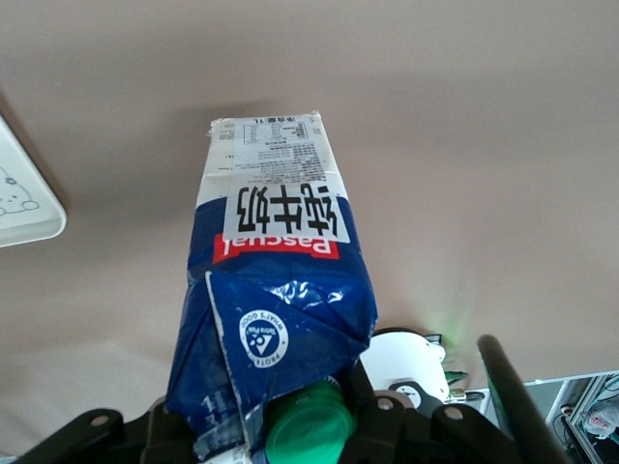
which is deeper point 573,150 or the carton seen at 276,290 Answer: I'd go with point 573,150.
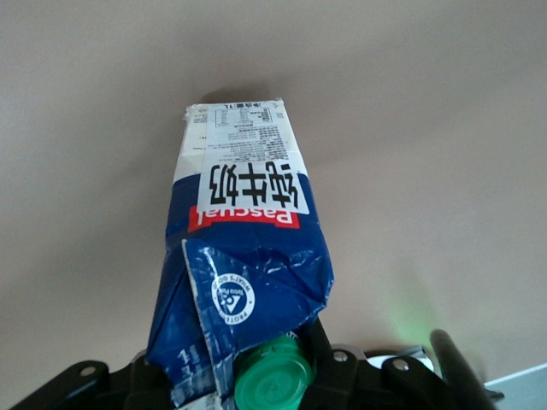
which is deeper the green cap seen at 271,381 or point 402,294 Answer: I'd go with point 402,294.
